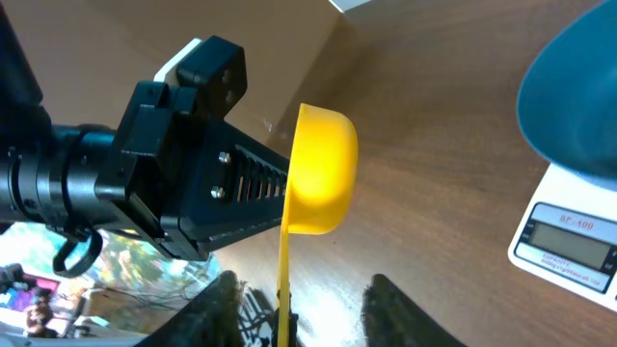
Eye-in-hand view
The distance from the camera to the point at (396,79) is 58.6 centimetres.
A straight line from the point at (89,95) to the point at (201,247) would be 74.6 centimetres long.
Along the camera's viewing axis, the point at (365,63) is 70.7 centimetres out.
